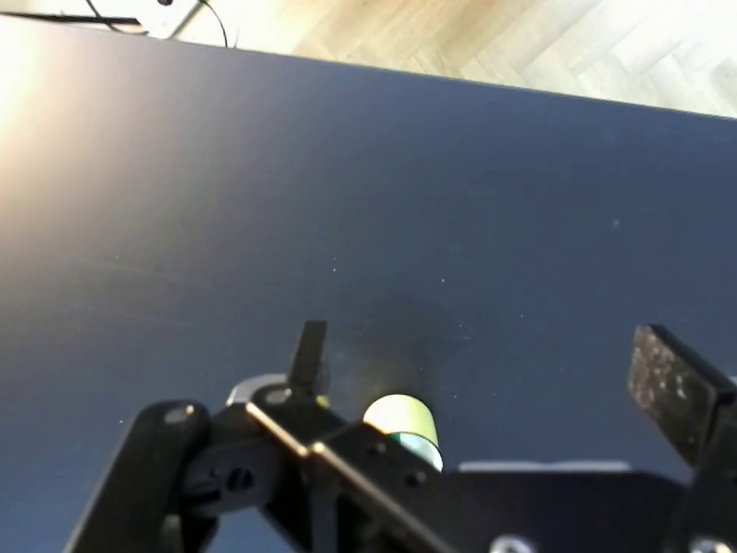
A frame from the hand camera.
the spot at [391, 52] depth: 128.8 centimetres
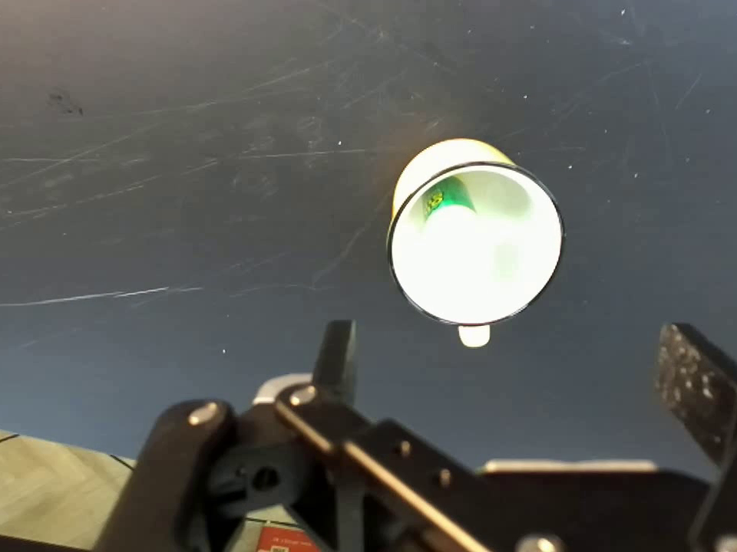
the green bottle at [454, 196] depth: 29.4 centimetres
